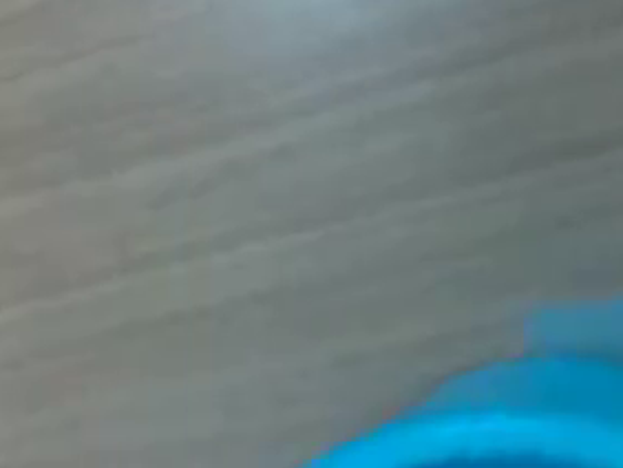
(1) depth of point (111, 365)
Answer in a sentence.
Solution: The depth of point (111, 365) is 280 mm.
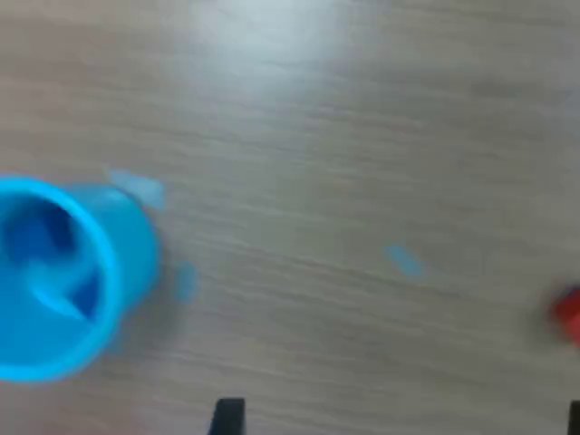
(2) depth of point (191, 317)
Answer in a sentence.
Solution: The depth of point (191, 317) is 330 mm.
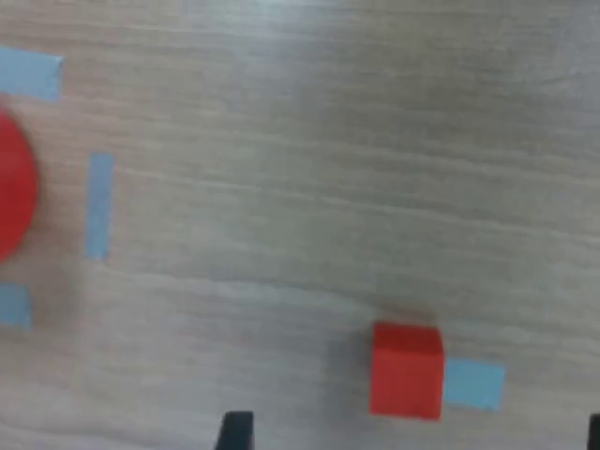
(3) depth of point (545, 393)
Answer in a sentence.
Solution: The depth of point (545, 393) is 226 mm.
